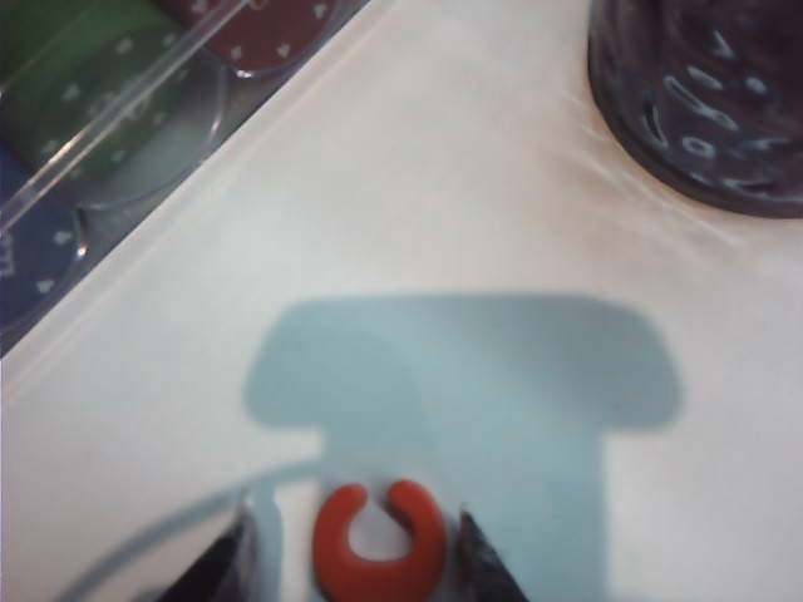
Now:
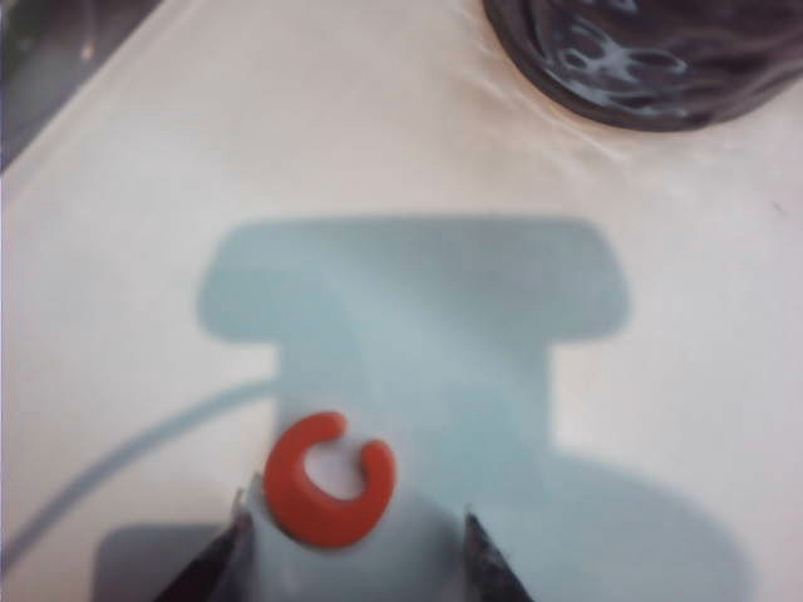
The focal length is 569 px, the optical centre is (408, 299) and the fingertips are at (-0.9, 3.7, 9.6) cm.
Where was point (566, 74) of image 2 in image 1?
[684, 161]
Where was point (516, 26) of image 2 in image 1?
[630, 114]
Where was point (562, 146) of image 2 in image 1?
[674, 229]
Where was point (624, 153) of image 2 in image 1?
[738, 238]
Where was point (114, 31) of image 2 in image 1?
[240, 111]
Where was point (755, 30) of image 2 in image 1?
out of view
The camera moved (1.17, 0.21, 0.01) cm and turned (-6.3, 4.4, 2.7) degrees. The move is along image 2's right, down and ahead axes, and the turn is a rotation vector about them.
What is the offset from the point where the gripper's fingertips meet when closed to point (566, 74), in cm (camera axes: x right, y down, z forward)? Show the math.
Match in image 1: (684, 161)
Lens distortion: small
Corrected for the turn = (684, 161) rotated by (6.3, -4.4, -2.7) degrees = (632, 87)
Shift in x = 632 - 566 = 66 px
Pixels from centre = 632 - 408 = 224 px
Depth = (focal length · move right - pixels from centre · move ahead) / shift = (569 · 1.17 - 224 · 0.01) / 66 = (665.73 - 2.24) / 66 = 663.49 / 66 = 10.1 cm
Right of the camera = (x - centre x) · depth / focal length = (566 - 408) · 10.1 / 569 = 2.8 cm
Down from the camera = (y - centre y) · depth / focal length = (74 - 299) · 10.1 / 569 = -4.0 cm
Offset = (right, down, depth) - fingertips = (2.8, -4.0, 10.1) - (-0.9, 3.7, 9.6) = (3.7, -7.7, 0.5) cm
Is that point where the fingertips would close? no
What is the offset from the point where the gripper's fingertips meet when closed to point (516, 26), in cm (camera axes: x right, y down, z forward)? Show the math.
Match in image 1: (630, 114)
Lens distortion: small
Corrected for the turn = (630, 114) rotated by (6.3, -4.4, -2.7) degrees = (579, 38)
Shift in x = 579 - 516 = 63 px
Pixels from centre = 579 - 408 = 171 px
Depth = (focal length · move right - pixels from centre · move ahead) / shift = (569 · 1.17 - 171 · 0.01) / 63 = (665.73 - 1.71) / 63 = 664.02 / 63 = 10.5 cm
Right of the camera = (x - centre x) · depth / focal length = (516 - 408) · 10.5 / 569 = 2.0 cm
Down from the camera = (y - centre y) · depth / focal length = (26 - 299) · 10.5 / 569 = -5.0 cm
Offset = (right, down, depth) - fingertips = (2.0, -5.0, 10.5) - (-0.9, 3.7, 9.6) = (2.9, -8.7, 0.9) cm
Is that point where the fingertips would close? no
